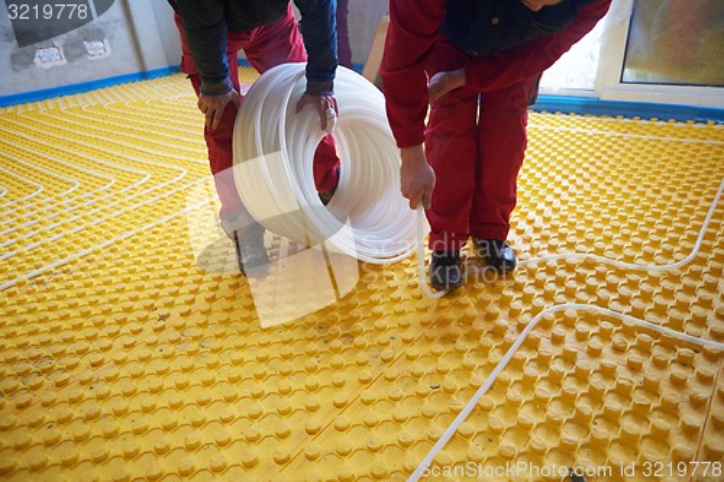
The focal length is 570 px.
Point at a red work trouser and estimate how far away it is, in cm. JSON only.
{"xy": [261, 60], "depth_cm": 227.0}
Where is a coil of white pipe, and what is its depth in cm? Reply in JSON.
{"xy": [291, 168], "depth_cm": 188.5}
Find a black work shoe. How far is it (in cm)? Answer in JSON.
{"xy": [251, 251], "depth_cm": 215.6}
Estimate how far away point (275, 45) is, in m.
2.235
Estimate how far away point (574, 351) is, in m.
1.636
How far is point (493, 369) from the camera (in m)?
1.613
